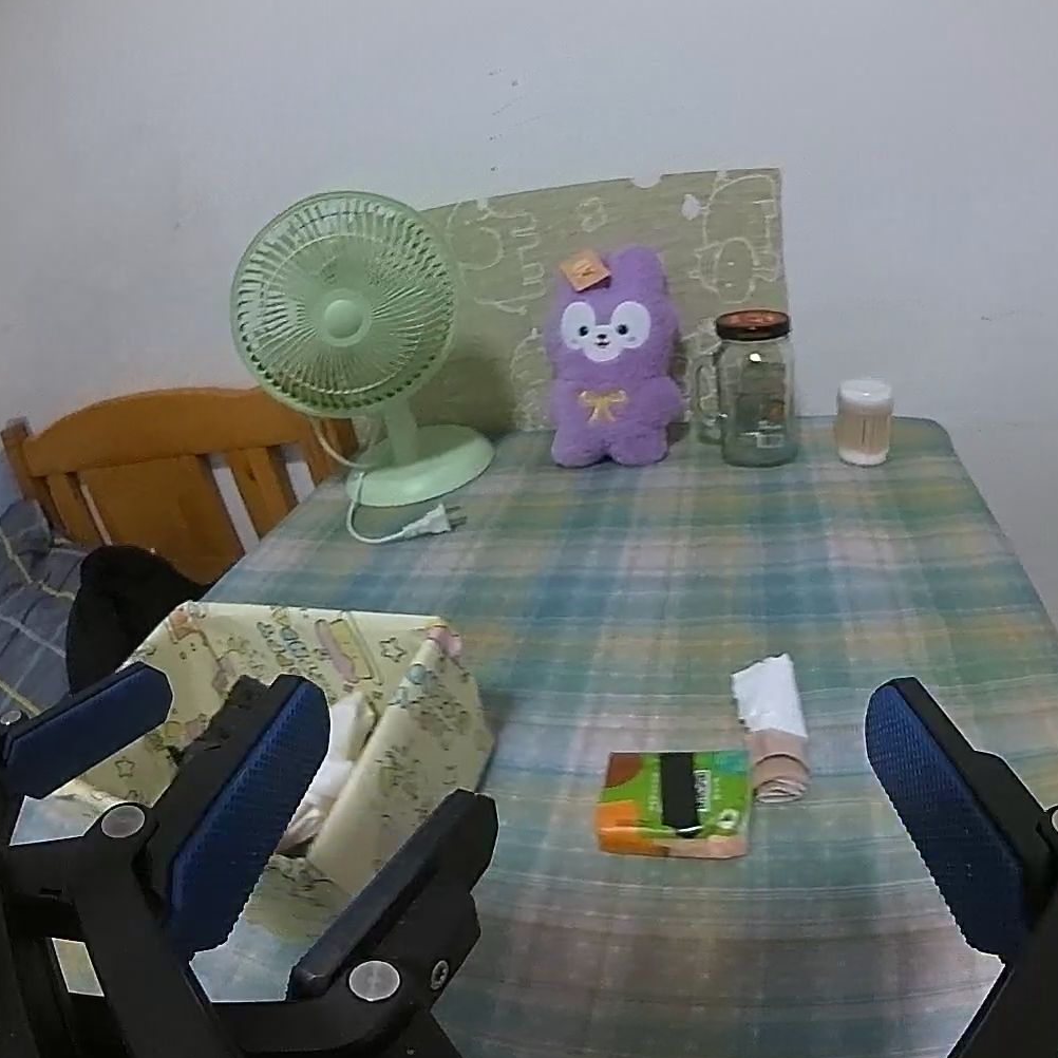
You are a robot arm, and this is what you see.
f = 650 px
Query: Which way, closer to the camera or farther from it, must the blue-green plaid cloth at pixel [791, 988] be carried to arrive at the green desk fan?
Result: Farther
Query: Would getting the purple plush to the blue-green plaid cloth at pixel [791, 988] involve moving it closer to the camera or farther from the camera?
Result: Closer
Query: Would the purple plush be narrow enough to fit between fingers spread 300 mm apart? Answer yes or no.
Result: Yes
